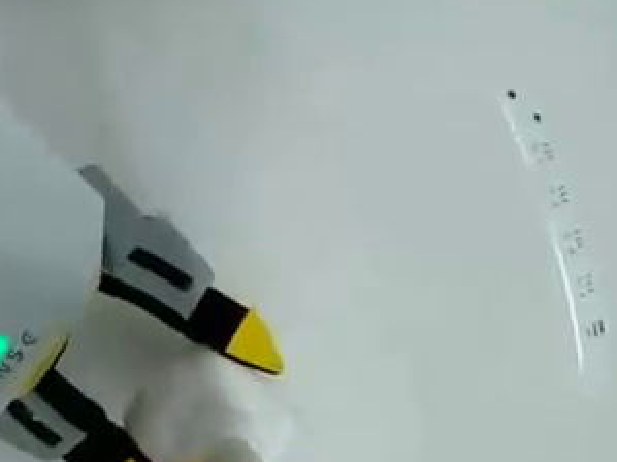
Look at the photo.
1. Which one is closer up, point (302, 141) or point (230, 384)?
point (230, 384)
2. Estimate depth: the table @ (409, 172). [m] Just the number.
0.345
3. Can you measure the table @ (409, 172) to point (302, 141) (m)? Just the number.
0.089
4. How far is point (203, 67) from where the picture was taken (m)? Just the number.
0.338
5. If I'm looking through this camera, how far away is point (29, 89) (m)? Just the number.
0.312
